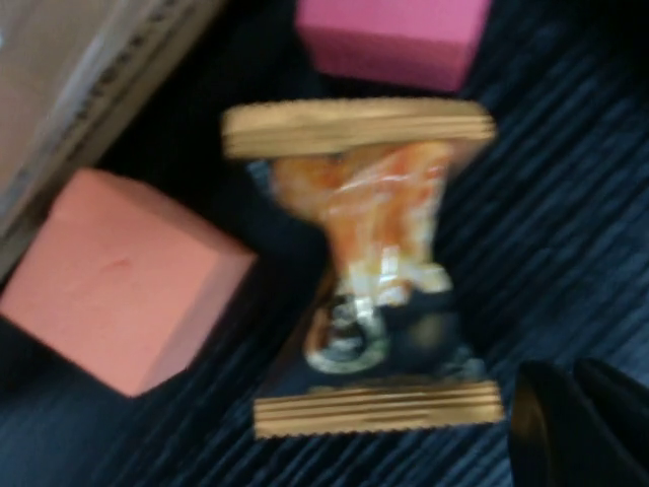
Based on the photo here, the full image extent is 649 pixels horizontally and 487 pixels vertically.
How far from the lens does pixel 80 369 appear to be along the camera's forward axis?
17.6 centimetres

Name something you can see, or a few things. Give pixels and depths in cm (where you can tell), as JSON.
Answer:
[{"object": "salmon cube", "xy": [123, 279], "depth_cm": 12.6}, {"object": "pink block", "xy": [390, 35]}]

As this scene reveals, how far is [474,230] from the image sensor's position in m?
0.16

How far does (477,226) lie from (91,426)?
12.0 cm

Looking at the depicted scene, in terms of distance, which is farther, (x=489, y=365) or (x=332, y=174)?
(x=489, y=365)

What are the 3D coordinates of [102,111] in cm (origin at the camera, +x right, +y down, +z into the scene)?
(-5.0, -3.2, 14.1)

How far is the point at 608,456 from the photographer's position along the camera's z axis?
0.08 m

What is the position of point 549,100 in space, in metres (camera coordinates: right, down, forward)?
(0.058, -0.039, 0.158)

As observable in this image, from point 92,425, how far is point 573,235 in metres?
0.14

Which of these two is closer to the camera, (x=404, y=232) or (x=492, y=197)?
(x=404, y=232)

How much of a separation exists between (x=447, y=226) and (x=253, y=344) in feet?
0.20

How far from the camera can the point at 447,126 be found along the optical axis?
123 mm

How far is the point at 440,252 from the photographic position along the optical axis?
0.529 ft

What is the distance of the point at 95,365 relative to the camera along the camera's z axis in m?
0.13

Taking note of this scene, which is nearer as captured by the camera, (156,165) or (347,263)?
(347,263)

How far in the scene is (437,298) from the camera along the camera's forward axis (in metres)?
0.13

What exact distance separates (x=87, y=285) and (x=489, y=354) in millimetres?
99

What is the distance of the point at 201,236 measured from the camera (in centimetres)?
13.3
